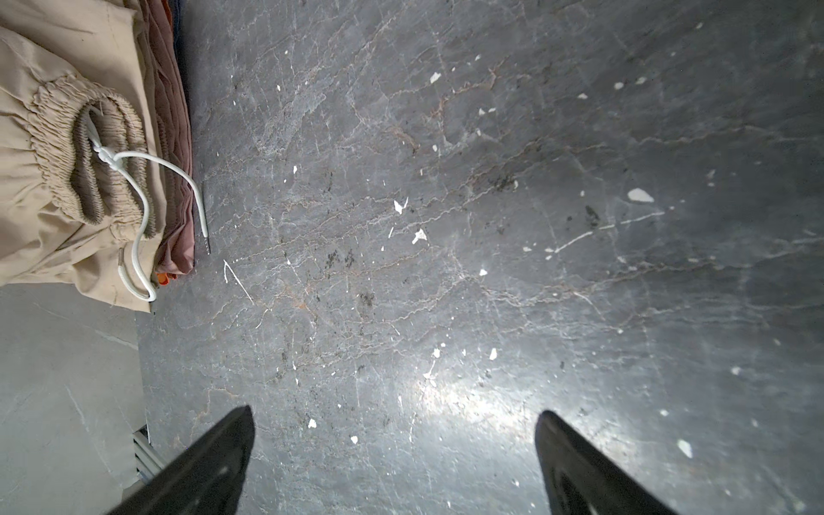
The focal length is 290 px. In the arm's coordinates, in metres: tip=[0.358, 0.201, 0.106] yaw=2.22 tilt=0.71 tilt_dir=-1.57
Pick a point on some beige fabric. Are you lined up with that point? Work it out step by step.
Beige fabric: at (98, 40)
Where the gripper would land, going straight down: (481, 338)
Gap right in the image: about -0.366 m
Gap up in the image: about 0.247 m
Image right, in the arm's axes = (cos(yaw), sin(yaw)) = (cos(2.22), sin(2.22)) = (-0.605, 0.797)
Image up, in the arm's axes = (-sin(yaw), cos(yaw)) = (-0.797, -0.605)
Move = gap right * image right + gap up * image up = -0.366 * (-0.605, 0.797) + 0.247 * (-0.797, -0.605) = (0.025, -0.441) m
Target = tip + move = (0.358, 0.201) + (0.025, -0.441) = (0.383, -0.240) m
Distance to move = sqrt(0.025^2 + (-0.441)^2) = 0.442 m
Lined up (within 0.02 m)? 0.442 >= 0.02, so no
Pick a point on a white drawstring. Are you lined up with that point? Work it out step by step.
White drawstring: at (110, 158)
Where the gripper would land, going straight down: (481, 338)
Gap right in the image: about -0.363 m
Gap up in the image: about 0.136 m
Image right, in the arm's axes = (cos(yaw), sin(yaw)) = (cos(2.22), sin(2.22)) = (-0.605, 0.797)
Image up, in the arm's axes = (-sin(yaw), cos(yaw)) = (-0.797, -0.605)
Move = gap right * image right + gap up * image up = -0.363 * (-0.605, 0.797) + 0.136 * (-0.797, -0.605) = (0.111, -0.372) m
Target = tip + move = (0.358, 0.201) + (0.111, -0.372) = (0.469, -0.171) m
Distance to move = sqrt(0.111^2 + (-0.372)^2) = 0.388 m
Lined up (within 0.02 m)? 0.388 >= 0.02, so no
